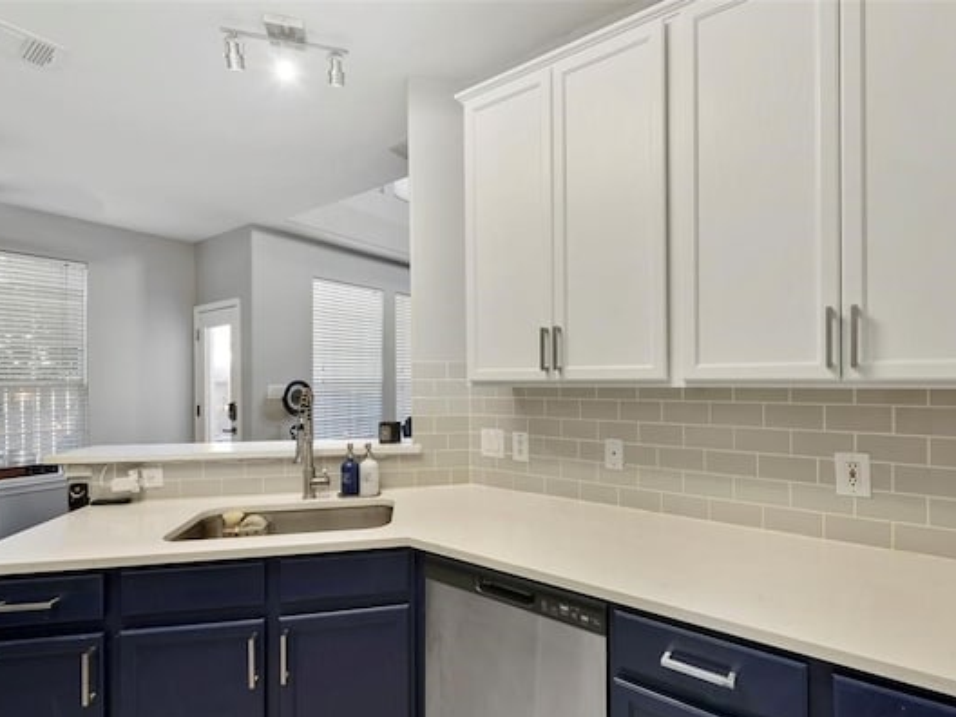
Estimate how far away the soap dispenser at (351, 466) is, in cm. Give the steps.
Edges: (351, 443), (349, 497)
Real span ≈ 21.6 cm
Span in the image = √((351 − 349)² + (497 − 443)²) = 54 px
Focal length ≈ 550 px
Distance = focal length × real span / span in the image = 550 × 21.6 / 54 = 220.0 cm
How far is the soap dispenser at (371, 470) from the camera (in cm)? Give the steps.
Edges: (369, 442), (369, 497)
Real span ≈ 21.9 cm
Span in the image = 497 − 442 = 55 px
Distance = focal length × real span / span in the image = 550 × 21.9 / 55 = 219.0 cm
